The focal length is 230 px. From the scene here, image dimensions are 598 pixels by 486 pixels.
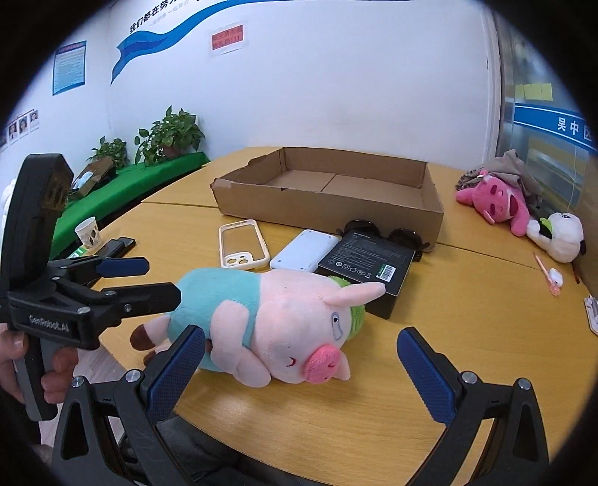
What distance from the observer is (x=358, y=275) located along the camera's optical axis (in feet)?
0.824

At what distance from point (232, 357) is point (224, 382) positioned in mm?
66

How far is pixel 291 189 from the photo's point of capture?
1.179 ft

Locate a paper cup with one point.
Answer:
[87, 232]

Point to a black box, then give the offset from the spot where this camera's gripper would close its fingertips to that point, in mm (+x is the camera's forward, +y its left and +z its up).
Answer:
[368, 262], offset (140, -81, 32)

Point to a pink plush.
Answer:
(497, 200)

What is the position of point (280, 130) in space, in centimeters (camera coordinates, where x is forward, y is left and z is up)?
(109.3, 10.9, 69.0)

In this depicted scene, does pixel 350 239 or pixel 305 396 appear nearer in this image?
pixel 305 396

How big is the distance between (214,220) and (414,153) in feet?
3.166

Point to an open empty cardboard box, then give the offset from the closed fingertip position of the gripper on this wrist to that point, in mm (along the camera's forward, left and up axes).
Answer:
(328,213), offset (237, -45, 109)

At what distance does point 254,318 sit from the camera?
163 mm

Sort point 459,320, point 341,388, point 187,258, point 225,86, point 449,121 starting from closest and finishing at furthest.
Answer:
point 341,388, point 459,320, point 187,258, point 449,121, point 225,86

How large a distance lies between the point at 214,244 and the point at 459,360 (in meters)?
0.408

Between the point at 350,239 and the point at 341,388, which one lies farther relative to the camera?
the point at 350,239

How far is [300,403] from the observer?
0.175 meters

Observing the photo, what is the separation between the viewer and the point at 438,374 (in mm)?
66

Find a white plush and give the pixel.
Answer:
(560, 235)

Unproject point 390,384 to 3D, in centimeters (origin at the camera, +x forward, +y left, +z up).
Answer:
(18.3, -8.5, -12.0)

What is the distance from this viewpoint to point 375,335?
0.232 metres

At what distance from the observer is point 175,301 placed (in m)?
0.129

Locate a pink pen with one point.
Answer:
(545,274)

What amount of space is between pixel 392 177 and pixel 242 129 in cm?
97.5

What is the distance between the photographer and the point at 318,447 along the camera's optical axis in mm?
141
